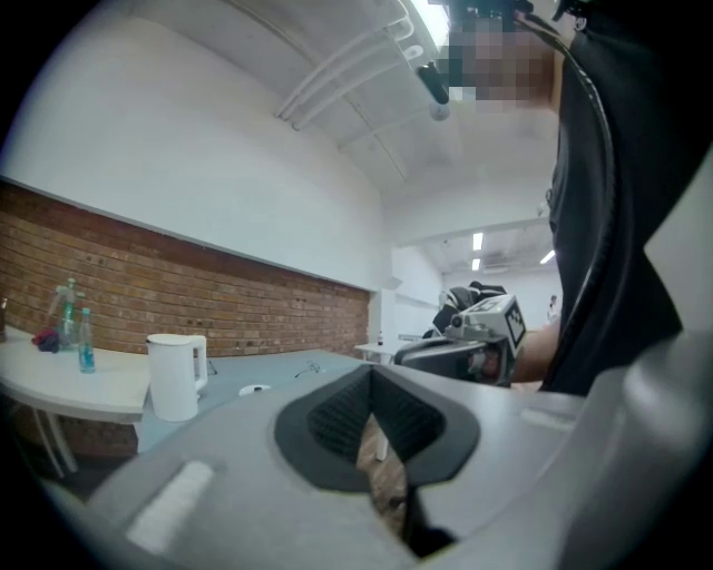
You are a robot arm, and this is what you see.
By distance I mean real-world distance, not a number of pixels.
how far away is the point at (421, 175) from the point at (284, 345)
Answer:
Estimated: 2.69 metres.
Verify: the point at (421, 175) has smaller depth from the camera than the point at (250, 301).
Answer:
no
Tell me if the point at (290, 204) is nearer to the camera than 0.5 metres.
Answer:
no
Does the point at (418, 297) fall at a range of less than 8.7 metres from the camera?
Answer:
yes
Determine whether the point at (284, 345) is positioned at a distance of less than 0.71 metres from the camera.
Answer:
no
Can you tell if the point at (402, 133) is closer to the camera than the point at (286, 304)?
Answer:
no
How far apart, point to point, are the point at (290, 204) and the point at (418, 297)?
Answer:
Around 3.10 metres.
